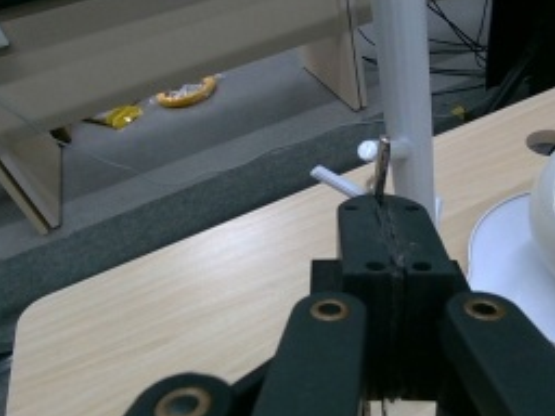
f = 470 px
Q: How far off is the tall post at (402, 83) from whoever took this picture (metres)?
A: 0.177 metres.
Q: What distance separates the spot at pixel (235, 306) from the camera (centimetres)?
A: 40.6 centimetres.
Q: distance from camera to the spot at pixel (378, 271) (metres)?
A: 0.082 metres.
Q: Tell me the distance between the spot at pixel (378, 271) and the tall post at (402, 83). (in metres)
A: 0.116 metres.
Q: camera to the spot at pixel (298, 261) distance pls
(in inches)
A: 16.9 inches.
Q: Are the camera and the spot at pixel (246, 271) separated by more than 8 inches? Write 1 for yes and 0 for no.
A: 1
